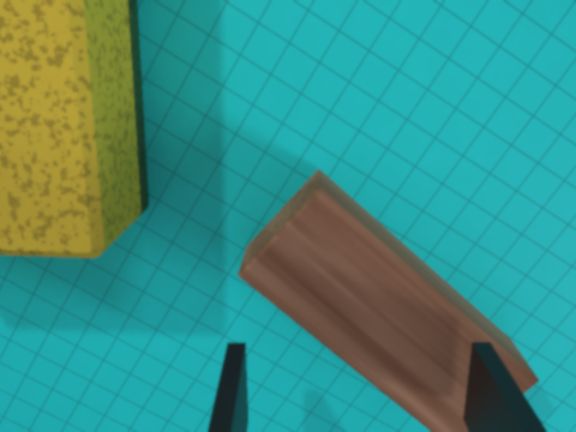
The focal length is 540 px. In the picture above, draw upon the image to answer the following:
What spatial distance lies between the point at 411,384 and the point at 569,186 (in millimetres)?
66

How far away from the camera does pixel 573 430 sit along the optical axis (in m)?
0.16

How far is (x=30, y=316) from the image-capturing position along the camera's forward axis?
0.512 ft

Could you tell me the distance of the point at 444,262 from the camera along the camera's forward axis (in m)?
0.15

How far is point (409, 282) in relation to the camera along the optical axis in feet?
0.41

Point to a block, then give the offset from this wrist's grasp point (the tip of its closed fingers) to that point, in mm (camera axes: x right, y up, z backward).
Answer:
(375, 303), offset (4, 19, 0)

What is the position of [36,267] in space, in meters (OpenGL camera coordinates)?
(-0.070, -0.014, -0.151)

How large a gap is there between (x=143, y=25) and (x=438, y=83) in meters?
0.07

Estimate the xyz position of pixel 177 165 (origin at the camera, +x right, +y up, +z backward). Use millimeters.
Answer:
(-29, 13, -141)

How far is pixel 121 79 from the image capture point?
0.392 ft

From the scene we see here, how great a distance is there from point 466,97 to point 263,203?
58mm

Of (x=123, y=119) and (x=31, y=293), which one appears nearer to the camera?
(x=123, y=119)

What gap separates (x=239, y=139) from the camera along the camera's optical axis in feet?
0.45

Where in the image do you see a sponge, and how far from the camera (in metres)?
[28,126], 0.103 metres

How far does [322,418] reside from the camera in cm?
16.3

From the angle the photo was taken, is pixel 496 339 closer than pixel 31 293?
Yes

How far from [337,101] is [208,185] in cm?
4.0

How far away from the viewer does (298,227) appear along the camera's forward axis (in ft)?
0.40
